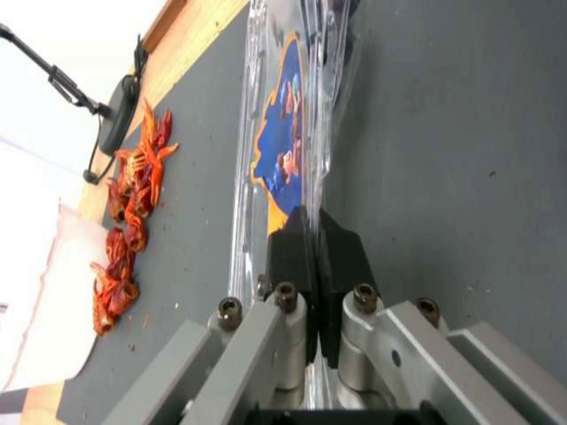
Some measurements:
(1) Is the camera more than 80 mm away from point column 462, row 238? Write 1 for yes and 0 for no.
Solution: 1
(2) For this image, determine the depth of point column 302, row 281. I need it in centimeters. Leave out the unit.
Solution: 9.6
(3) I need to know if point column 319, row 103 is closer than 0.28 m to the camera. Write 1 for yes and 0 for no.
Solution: 1
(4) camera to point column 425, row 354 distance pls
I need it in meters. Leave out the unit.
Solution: 0.065
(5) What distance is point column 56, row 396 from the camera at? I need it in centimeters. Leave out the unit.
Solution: 48.8
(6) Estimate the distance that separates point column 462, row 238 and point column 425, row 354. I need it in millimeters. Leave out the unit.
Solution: 91
